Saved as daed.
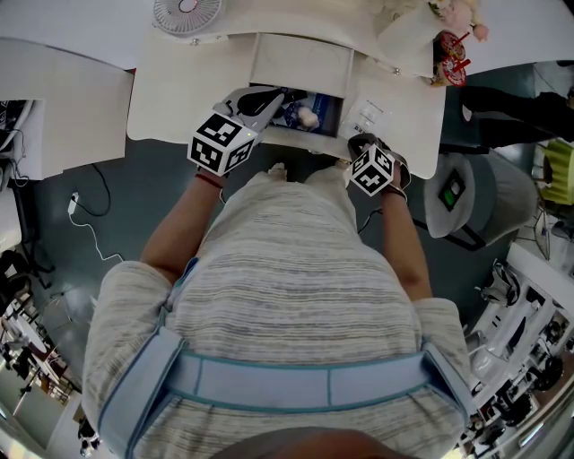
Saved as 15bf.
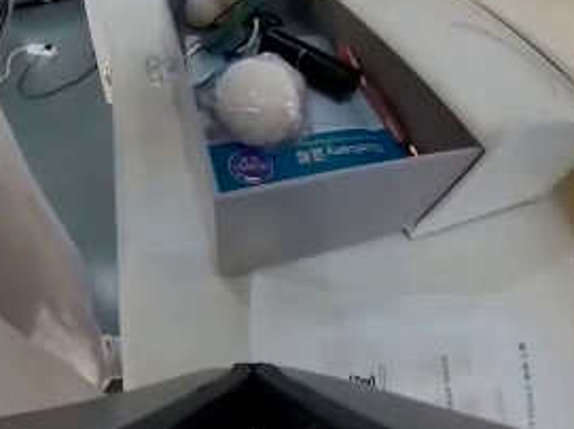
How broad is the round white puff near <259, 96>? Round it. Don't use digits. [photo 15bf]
Four centimetres.
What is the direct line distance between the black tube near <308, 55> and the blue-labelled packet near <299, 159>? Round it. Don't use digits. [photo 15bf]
Eight centimetres.
